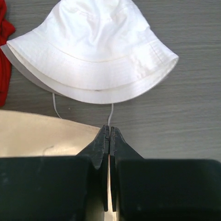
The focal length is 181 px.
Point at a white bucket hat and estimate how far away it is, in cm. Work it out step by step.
Location: (90, 51)
Opposite edges: (49, 90), (141, 12)
Span in pixels = sqrt((141 - 49)**2 + (90 - 12)**2) = 121 px
Actual span ~ 22.2 cm
Distance from the camera = focal length * actual span / span in pixels = 181 * 22.2 / 121 = 33.2 cm
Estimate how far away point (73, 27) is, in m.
0.322
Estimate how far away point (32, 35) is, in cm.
31.5
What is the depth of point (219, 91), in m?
0.380
